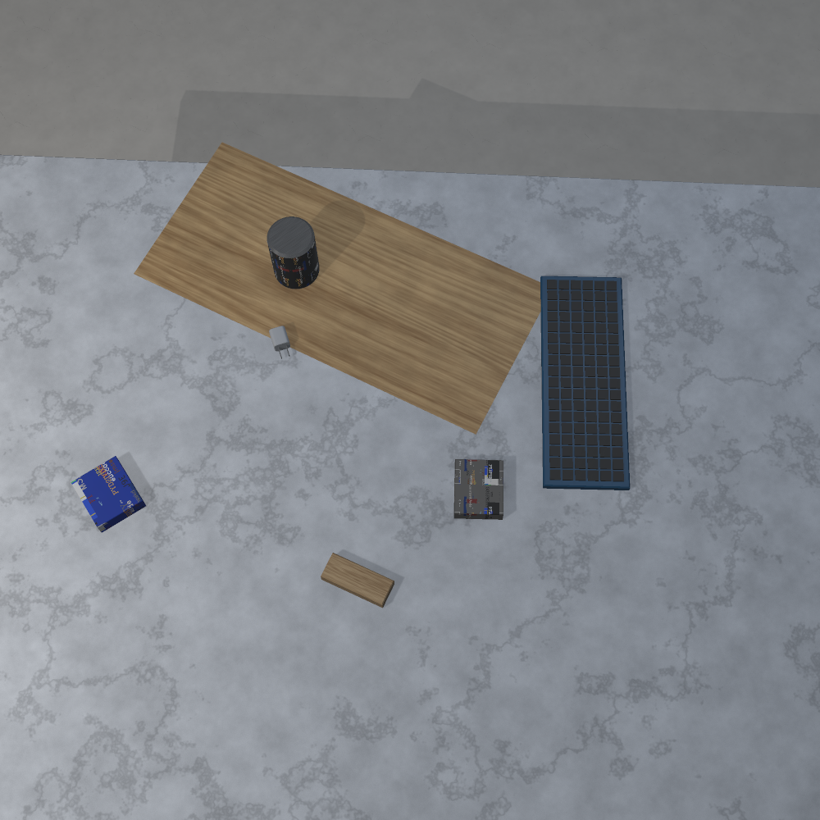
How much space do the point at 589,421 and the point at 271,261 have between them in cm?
55.9

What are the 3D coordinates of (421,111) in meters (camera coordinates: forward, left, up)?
(2.903, -0.026, 0.695)

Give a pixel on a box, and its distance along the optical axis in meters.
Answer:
[108,494], 1.858 meters

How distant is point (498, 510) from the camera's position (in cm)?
184.4

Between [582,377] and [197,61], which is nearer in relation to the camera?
[582,377]

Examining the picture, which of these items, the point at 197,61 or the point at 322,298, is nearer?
the point at 322,298

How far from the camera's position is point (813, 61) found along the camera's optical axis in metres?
2.947

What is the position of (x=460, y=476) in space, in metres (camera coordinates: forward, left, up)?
(1.865, -0.076, -0.099)

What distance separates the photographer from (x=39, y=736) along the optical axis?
1752mm

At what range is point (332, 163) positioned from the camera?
2852 mm

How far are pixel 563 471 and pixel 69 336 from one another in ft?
2.662

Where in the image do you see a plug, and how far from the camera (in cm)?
(280, 339), 195.6 cm

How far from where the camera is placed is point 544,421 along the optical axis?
1911mm

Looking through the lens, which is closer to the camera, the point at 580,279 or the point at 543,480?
the point at 543,480

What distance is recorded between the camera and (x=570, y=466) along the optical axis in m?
1.880

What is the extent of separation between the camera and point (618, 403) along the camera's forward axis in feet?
6.291

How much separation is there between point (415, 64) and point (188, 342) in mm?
1259

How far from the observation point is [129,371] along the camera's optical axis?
1.965 metres

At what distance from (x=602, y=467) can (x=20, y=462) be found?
88.7 centimetres
